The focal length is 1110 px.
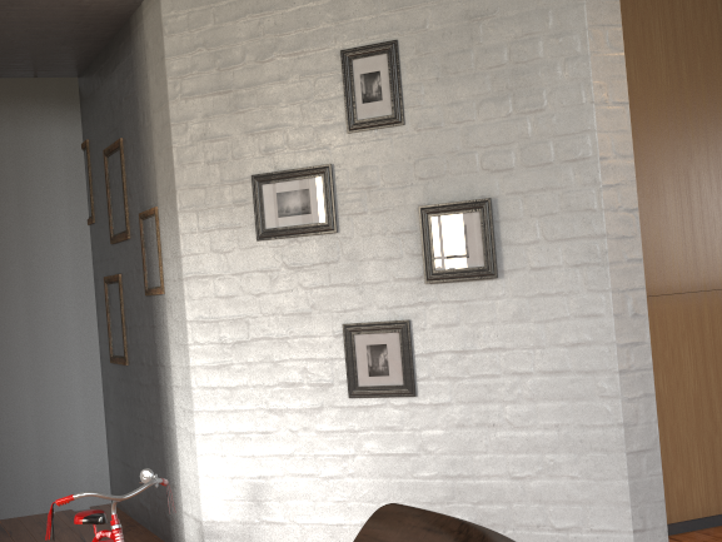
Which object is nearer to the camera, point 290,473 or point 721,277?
point 290,473

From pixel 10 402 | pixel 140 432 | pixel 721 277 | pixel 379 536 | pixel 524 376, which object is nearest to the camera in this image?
pixel 379 536

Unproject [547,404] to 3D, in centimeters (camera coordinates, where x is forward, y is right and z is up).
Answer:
(472, 78, -56)

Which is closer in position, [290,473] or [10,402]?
[290,473]

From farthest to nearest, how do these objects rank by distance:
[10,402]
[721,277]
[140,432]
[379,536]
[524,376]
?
[10,402], [140,432], [721,277], [524,376], [379,536]

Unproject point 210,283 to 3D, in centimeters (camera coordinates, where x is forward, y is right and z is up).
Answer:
(537, -73, -6)

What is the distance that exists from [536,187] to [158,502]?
299cm

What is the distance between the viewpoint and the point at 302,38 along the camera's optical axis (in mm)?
5138

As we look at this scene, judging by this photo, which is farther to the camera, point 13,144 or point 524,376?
point 13,144

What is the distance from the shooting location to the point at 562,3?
466 cm

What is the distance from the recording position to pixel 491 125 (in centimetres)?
479

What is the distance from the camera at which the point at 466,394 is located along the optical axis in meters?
4.87

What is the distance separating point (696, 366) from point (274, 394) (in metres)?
2.13

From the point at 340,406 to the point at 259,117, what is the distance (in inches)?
55.6

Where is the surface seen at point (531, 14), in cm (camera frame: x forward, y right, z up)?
(471, 71, 107)

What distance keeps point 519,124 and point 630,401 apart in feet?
4.04

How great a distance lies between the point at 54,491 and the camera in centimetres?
738

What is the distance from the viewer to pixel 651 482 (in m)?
4.65

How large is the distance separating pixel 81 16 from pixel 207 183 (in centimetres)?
139

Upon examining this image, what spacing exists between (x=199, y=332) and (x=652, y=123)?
8.14 ft

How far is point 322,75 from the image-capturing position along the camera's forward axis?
5.10 meters

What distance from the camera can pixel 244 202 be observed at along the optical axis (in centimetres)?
528

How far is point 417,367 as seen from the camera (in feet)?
16.2
